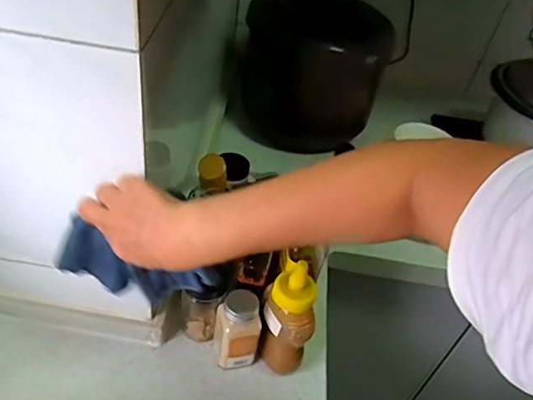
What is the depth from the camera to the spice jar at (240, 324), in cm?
63.7
